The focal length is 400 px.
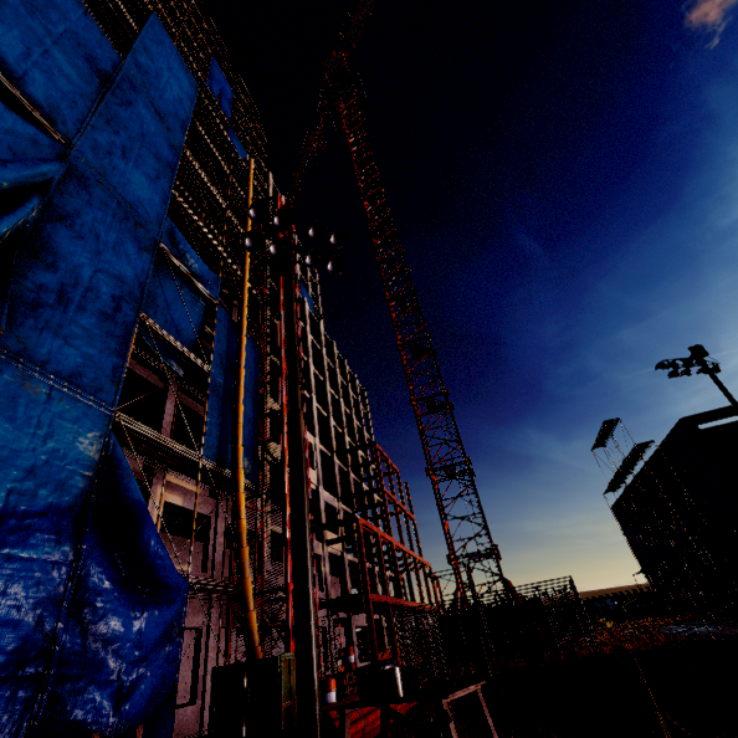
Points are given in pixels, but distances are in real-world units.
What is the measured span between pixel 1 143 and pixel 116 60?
10048mm

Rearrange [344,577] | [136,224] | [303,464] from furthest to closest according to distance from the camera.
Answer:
[344,577] → [136,224] → [303,464]

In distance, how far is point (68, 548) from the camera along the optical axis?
9183mm

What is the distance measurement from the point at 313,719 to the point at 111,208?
15711 mm

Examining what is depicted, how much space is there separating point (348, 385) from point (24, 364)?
39.5 m

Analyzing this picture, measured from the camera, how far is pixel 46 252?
35.2 feet

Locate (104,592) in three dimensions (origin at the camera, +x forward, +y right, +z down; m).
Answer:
(9.56, -6.34, 5.30)

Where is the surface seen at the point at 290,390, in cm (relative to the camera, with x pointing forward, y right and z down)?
(883, -179, 47)

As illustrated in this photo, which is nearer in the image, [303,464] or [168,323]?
[303,464]

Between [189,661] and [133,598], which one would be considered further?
[189,661]

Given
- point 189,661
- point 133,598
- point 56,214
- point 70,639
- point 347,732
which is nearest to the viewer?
point 347,732

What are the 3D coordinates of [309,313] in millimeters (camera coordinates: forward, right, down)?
(42941, -6585, -6073)

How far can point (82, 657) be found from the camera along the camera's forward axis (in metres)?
8.75

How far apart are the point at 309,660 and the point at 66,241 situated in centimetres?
1265

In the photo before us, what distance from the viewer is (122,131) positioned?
15.6 metres

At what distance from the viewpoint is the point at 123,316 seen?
1288 centimetres

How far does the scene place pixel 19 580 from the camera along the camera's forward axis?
26.4 ft

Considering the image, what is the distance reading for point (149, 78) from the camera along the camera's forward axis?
19.0 meters

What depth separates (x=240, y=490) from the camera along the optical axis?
15.3m

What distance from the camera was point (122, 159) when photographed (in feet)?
49.6

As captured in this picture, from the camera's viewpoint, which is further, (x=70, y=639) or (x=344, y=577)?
(x=344, y=577)

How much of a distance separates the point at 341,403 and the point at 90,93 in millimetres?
32286

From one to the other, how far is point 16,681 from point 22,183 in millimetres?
11576
